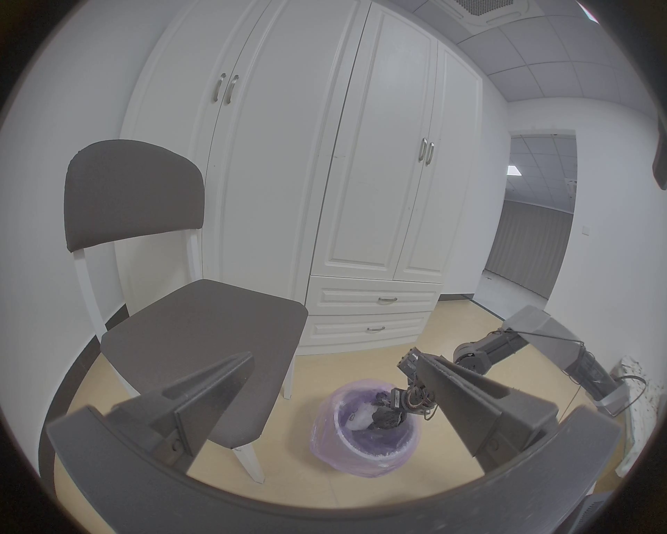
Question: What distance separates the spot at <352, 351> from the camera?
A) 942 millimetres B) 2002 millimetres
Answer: A) 942 millimetres

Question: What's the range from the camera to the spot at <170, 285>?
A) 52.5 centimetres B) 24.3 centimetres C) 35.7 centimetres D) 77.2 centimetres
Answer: A) 52.5 centimetres

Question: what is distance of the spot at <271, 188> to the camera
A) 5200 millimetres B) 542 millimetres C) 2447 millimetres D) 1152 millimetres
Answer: B) 542 millimetres

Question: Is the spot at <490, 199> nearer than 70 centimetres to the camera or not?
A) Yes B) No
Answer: B) No

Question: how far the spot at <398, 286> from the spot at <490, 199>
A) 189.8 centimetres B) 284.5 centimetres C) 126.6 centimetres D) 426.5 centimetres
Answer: A) 189.8 centimetres

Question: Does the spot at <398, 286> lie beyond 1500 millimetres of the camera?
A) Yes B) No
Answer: B) No

